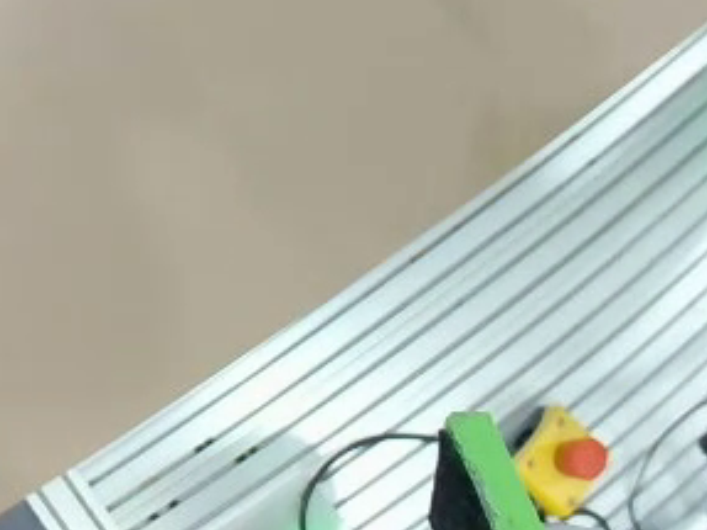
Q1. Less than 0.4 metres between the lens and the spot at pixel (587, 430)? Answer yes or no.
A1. No

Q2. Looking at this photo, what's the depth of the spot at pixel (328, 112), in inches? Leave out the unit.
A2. 28.0

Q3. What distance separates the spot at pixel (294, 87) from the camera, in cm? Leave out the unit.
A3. 71.0

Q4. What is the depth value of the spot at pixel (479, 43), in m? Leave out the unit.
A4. 0.732

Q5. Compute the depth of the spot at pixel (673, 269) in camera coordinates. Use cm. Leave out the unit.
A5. 89.1

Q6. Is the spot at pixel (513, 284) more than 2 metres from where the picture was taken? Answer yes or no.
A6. No

